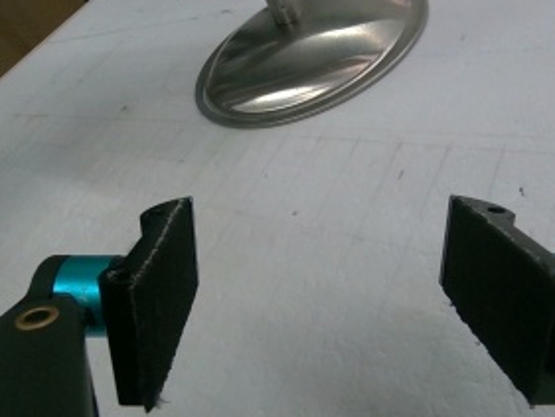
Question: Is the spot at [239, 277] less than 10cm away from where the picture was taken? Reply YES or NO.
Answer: NO.

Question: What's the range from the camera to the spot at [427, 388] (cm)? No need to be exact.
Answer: 12cm.

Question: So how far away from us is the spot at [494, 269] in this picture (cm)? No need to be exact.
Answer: 8cm.

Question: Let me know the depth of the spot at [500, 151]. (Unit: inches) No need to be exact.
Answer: 6in.

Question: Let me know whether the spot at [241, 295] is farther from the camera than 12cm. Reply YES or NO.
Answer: YES.

